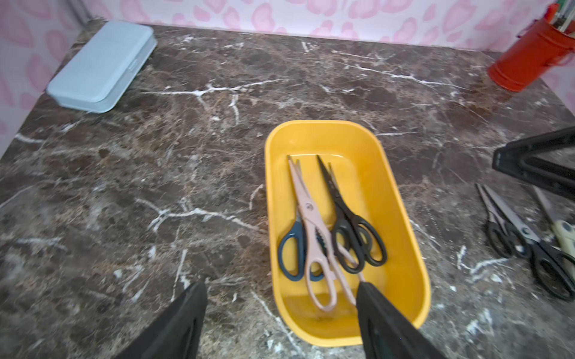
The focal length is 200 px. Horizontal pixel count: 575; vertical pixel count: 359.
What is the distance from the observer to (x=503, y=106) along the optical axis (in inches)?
17.58

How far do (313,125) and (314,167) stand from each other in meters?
0.07

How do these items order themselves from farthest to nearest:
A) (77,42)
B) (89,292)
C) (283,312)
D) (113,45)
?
(77,42) > (113,45) > (89,292) > (283,312)

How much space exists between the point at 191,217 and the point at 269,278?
0.13 m

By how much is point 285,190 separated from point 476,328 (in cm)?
29.0

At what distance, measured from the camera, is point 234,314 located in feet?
0.76

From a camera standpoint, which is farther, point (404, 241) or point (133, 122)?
point (133, 122)

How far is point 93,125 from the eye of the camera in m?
0.32

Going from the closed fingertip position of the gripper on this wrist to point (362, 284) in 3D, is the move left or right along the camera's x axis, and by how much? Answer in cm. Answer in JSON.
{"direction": "right", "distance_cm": 3.8}

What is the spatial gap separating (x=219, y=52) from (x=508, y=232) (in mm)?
596

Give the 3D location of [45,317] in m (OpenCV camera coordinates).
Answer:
(-0.251, 0.139, 0.213)

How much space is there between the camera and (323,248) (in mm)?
260

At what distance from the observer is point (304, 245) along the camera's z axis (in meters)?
0.26

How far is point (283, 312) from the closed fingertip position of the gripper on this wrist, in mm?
105

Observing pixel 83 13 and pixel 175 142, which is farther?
pixel 83 13

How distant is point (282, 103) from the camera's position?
382 millimetres

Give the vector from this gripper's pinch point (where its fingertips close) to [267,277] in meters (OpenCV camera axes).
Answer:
(-0.018, 0.066, 0.156)

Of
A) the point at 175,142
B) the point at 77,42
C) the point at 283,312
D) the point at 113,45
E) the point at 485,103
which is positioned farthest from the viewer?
the point at 485,103

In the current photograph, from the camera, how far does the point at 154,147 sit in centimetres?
31.4

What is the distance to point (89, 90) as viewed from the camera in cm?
31.2

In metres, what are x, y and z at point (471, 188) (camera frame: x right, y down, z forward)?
(0.325, 0.015, 0.342)

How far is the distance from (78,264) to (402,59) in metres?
0.69

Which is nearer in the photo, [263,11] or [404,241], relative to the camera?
[404,241]

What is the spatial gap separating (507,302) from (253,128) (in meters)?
0.43

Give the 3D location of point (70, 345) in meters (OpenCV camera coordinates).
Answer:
(-0.217, 0.161, 0.205)

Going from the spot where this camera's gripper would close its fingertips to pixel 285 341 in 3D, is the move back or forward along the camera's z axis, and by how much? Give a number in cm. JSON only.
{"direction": "forward", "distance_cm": 13.0}

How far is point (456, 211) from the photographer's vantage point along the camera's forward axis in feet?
1.05
